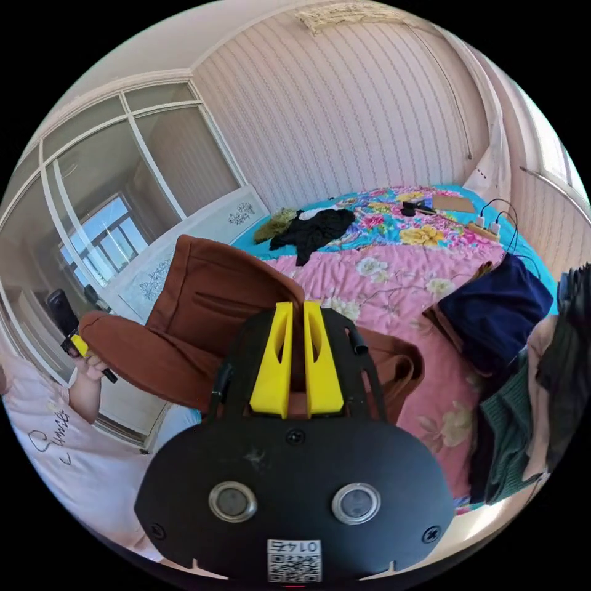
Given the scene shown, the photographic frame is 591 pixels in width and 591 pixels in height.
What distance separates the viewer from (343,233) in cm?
80.6

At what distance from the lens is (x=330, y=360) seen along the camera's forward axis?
7.6 centimetres

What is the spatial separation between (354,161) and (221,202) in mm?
1169

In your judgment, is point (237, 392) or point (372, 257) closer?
point (237, 392)

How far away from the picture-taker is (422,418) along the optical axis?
21.7 cm

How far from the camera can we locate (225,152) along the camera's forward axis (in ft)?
4.212

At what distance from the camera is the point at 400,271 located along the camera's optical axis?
475 millimetres

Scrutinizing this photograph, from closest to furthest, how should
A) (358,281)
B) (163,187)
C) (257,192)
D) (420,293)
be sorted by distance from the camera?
(420,293) < (358,281) < (163,187) < (257,192)

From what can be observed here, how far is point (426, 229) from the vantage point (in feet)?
1.889

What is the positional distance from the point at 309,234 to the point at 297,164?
3.089 ft

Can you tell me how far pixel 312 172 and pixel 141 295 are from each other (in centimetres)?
163.6

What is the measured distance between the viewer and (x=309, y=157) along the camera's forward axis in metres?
1.178

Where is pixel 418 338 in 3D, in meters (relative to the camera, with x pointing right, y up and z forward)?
(0.271, -0.083, 0.326)

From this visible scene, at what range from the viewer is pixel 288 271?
2.372ft

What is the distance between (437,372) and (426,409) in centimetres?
7.9

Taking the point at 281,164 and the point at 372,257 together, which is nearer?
the point at 372,257

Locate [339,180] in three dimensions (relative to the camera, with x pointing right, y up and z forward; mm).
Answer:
(359, 1039, 1245)

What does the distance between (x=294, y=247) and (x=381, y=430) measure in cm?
89.6

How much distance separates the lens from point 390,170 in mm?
1001

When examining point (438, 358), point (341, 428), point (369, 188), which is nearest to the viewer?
point (341, 428)

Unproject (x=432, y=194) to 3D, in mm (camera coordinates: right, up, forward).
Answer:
(871, 692, 781)

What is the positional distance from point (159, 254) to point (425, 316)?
1.420 metres

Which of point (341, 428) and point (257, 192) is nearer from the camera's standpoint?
point (341, 428)
